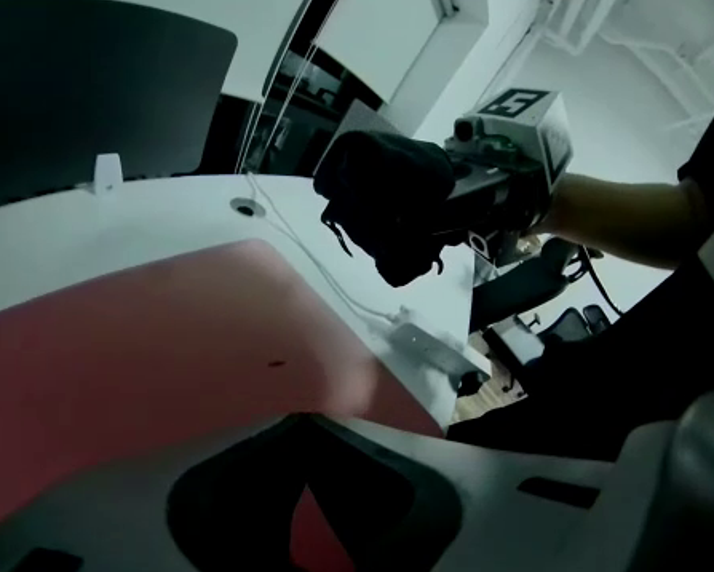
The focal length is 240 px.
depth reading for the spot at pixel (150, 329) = 15.9 centimeters
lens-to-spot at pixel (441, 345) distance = 37.8 centimeters
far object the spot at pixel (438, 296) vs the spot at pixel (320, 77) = the spot at pixel (320, 77)
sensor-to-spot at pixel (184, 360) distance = 16.5 centimeters
